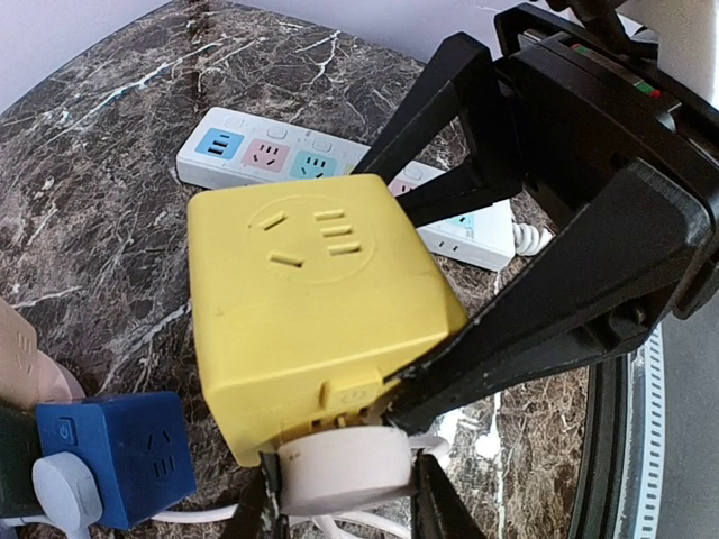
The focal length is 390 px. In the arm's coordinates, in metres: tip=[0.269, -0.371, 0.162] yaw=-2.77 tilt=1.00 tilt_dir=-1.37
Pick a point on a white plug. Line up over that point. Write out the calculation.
White plug: at (337, 471)
Spot straight below the gripper: (358, 475)
Gap right in the image ≈ -0.011 m
Gap up in the image ≈ 0.000 m
Image right, in the arm's axes = (cos(yaw), sin(yaw)) = (cos(-2.77), sin(-2.77)) = (-0.932, -0.363)
Image up, in the arm's axes = (-sin(yaw), cos(yaw)) = (0.363, -0.932)
Move = gap right × image right + gap up × image up = -0.011 × (-0.932, -0.363) + 0.000 × (0.363, -0.932) = (0.010, 0.004) m
Goal = tip + move = (0.269, -0.371) + (0.010, 0.004) = (0.279, -0.367) m
Distance to move = √(0.010² + 0.004²) = 0.011 m
Already lined up (within 0.02 m)? 0.011 < 0.02, so yes
